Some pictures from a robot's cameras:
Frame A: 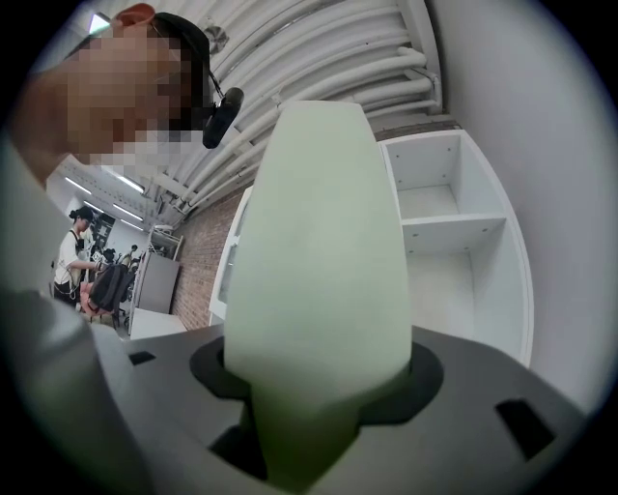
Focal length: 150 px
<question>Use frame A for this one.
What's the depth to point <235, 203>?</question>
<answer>158.3 cm.</answer>
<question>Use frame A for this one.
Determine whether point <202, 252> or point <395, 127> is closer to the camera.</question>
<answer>Point <395, 127>.</answer>
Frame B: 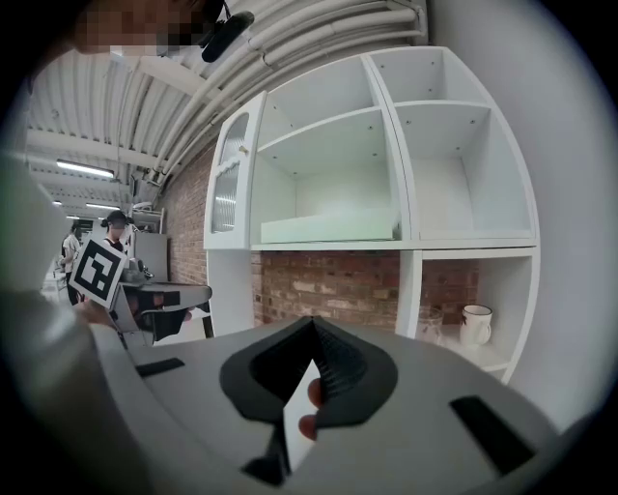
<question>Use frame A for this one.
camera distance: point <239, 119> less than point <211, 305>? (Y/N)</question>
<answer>N.</answer>
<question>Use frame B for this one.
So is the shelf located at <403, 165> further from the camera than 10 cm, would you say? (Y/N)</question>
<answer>Y.</answer>
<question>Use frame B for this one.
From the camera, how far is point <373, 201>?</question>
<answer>48.8 cm.</answer>
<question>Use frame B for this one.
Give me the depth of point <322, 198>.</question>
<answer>57.8 cm.</answer>
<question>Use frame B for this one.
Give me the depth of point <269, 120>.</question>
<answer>46.7 cm.</answer>
